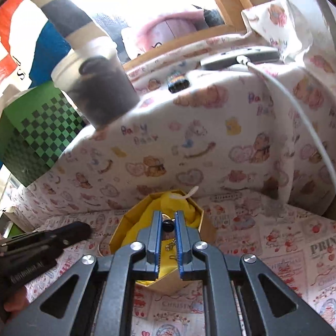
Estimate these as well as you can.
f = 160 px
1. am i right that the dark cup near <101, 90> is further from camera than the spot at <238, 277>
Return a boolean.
True
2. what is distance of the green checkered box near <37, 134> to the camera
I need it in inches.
Maybe 7 inches.
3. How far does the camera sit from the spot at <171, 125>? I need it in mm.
Close to 147 millimeters.
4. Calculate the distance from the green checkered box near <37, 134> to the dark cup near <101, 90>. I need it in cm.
Somewhere around 13 centimeters.
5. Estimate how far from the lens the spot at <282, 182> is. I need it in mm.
Close to 151 millimeters.
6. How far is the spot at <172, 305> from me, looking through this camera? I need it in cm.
The depth is 12 centimeters.
